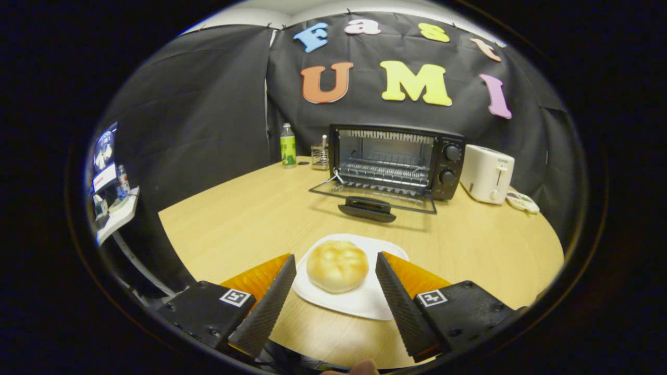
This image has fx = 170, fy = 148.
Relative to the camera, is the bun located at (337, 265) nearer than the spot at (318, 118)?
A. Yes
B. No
A
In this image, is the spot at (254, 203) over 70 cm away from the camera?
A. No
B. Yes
A
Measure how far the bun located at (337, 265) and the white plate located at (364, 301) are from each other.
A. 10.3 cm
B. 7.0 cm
B
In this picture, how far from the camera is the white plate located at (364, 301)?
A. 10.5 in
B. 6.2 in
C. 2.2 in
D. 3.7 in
B
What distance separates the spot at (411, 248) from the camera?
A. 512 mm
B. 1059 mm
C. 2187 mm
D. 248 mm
D
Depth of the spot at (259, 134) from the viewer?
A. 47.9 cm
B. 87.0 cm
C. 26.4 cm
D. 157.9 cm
B
